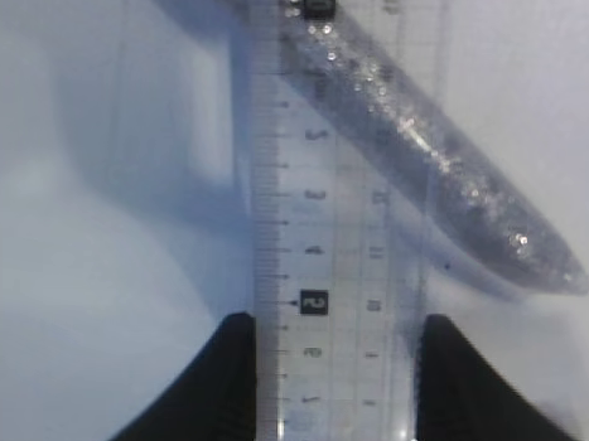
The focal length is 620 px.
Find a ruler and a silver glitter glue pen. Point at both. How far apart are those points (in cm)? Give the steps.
Ruler: pixel (338, 270), depth ≈ 11.6 cm
Silver glitter glue pen: pixel (373, 103), depth ≈ 10.3 cm
Difference in the image plane ≈ 3.0 cm
Depth difference = 11.6 - 10.3 = 1.3 cm
Straight-line distance = sqrt(difference in the image plane^2 + depth difference^2) = sqrt(3.0^2 + 1.3^2) = 3.3 cm
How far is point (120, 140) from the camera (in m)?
0.11
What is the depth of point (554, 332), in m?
0.12
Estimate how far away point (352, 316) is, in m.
0.12
